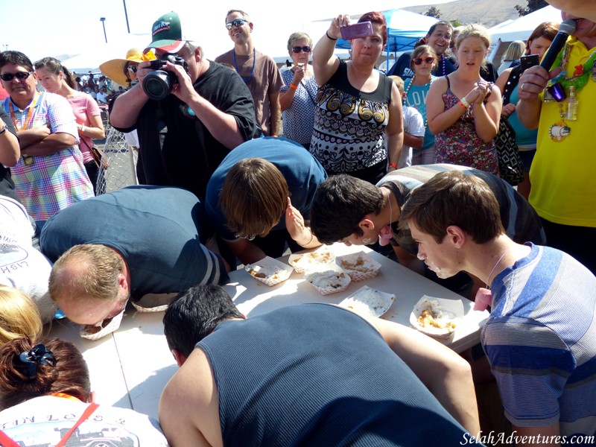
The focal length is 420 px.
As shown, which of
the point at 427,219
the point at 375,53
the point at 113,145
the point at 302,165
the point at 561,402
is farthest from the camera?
the point at 113,145

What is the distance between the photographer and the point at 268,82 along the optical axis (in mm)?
3471

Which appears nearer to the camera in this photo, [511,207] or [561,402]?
[561,402]

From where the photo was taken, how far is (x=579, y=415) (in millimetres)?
1097

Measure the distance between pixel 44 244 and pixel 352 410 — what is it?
58.1 inches

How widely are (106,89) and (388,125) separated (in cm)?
1280

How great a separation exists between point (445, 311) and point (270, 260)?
867 mm

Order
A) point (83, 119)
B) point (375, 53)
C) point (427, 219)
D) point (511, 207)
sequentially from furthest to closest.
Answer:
point (83, 119) → point (375, 53) → point (511, 207) → point (427, 219)

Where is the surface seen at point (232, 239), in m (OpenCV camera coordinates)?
(-0.33, 0.08, 2.09)

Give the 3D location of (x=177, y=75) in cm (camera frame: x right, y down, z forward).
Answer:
(-59, -72, 204)

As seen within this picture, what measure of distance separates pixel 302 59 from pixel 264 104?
2.10 ft

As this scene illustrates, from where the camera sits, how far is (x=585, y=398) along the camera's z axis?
1080 mm

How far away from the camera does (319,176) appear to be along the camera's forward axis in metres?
2.22

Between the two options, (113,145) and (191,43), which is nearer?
(191,43)

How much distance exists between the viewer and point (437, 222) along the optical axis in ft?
4.26

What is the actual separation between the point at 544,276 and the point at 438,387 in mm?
410

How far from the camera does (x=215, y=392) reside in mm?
909

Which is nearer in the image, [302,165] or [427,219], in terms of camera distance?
[427,219]

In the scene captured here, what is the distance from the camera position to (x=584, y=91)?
178 cm

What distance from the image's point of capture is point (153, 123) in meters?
2.22

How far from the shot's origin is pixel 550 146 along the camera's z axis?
192 cm

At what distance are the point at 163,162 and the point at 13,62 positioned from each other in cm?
125

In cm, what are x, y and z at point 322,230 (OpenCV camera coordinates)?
(11, 3, 188)
